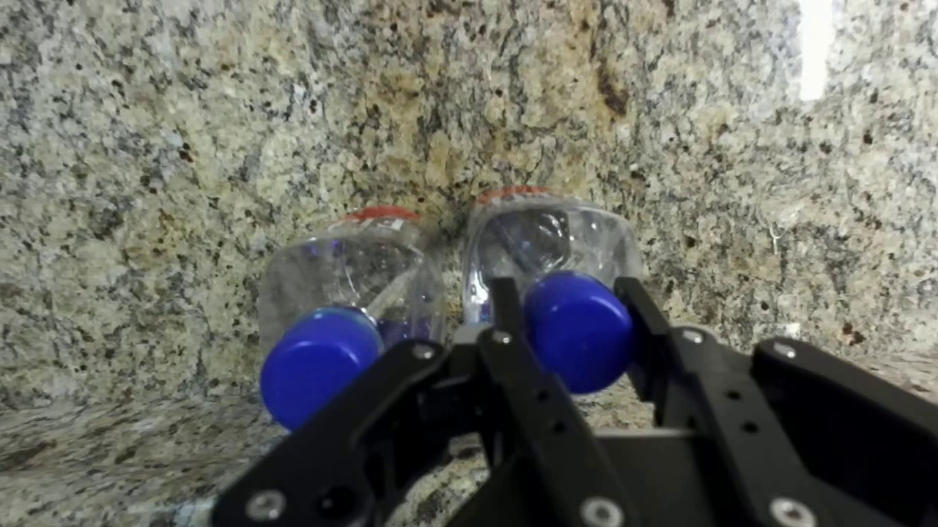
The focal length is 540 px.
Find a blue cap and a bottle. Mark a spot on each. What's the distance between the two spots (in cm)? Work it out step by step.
Blue cap: at (577, 317), depth ≈ 14.2 cm
Bottle: at (349, 295), depth ≈ 18.4 cm
Difference across the image ≈ 7.0 cm
Depth difference = 18.4 - 14.2 = 4.2 cm
Total distance = √(difference across the image² + depth difference²) = √(7.0² + 4.2²) = 8.2 cm
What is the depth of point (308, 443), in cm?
9.3
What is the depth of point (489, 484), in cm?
8.7
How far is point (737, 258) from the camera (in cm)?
32.7
